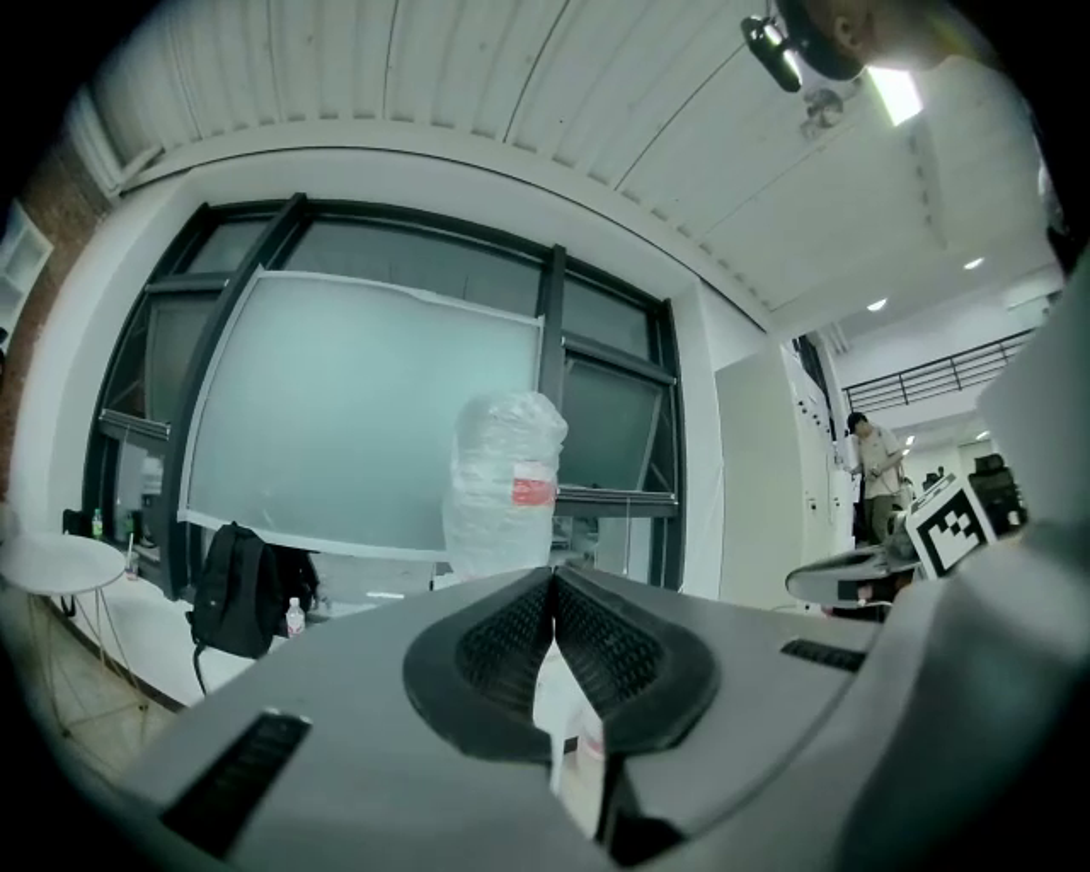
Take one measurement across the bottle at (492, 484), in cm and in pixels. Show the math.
Actual span ~ 23.6 cm
Edges: (450, 479), (555, 493)
Apparent span = sqrt((555 - 450)**2 + (493 - 479)**2) = 106 px
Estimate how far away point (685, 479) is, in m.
1.42
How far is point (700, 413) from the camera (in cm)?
139.4
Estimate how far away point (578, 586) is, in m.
0.09
